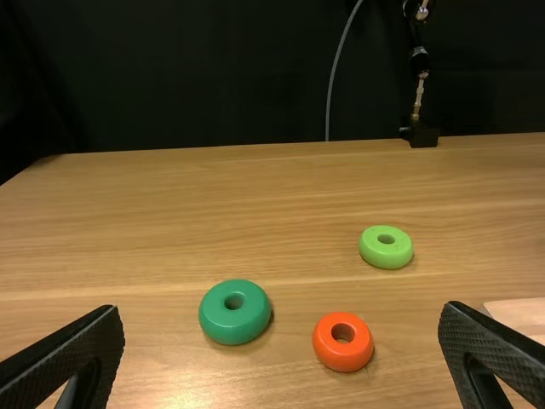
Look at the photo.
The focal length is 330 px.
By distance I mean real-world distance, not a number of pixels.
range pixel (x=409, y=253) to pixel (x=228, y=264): 18cm.
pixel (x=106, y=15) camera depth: 59cm.
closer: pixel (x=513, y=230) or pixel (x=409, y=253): Pixel (x=409, y=253).
